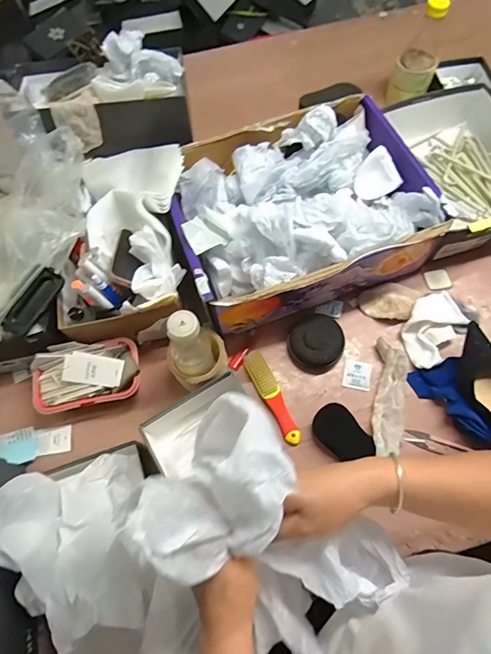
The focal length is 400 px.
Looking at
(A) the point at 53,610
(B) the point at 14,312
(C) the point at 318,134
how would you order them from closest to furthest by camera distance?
(A) the point at 53,610 < (B) the point at 14,312 < (C) the point at 318,134

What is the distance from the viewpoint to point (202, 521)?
1.136 feet

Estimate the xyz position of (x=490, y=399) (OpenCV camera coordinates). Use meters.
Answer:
(0.362, 0.107, 0.585)

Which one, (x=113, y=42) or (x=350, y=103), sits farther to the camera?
(x=350, y=103)

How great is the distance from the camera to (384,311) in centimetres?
67.9

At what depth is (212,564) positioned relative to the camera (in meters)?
0.343

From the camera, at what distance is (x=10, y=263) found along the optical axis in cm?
58.6

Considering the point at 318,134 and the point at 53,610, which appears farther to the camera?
the point at 318,134

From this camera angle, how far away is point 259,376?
2.127ft

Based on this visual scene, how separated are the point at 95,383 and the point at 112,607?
29.6cm

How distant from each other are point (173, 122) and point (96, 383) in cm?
46.2

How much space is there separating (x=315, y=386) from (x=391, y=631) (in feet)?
1.220

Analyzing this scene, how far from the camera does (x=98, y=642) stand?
1.755 feet

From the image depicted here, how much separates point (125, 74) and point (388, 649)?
2.800ft

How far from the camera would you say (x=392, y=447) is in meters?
0.571

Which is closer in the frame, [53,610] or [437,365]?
[53,610]

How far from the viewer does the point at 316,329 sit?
2.127 feet

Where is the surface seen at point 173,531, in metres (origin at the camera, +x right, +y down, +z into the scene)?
(-0.062, 0.175, 0.338)

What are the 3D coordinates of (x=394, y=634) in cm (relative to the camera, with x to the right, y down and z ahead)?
(11.7, 24.2, 31.1)

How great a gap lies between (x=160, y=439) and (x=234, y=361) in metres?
0.173

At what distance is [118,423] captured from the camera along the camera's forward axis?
65.7 centimetres

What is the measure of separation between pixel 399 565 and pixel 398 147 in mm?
595

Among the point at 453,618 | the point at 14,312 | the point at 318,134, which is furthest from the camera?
the point at 318,134
